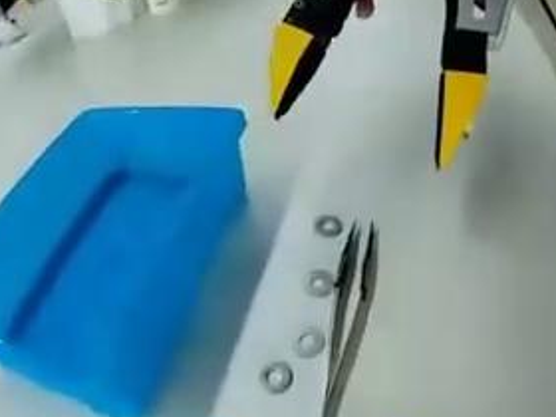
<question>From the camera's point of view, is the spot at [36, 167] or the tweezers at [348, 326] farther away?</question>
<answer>the spot at [36, 167]</answer>
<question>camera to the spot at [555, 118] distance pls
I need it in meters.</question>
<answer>around 0.292 meters</answer>
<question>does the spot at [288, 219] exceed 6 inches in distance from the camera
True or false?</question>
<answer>true</answer>
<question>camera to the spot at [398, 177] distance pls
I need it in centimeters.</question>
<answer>around 25.3 centimeters</answer>
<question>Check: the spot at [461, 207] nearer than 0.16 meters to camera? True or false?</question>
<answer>false</answer>
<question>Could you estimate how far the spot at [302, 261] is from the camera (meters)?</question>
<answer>around 0.215 meters</answer>
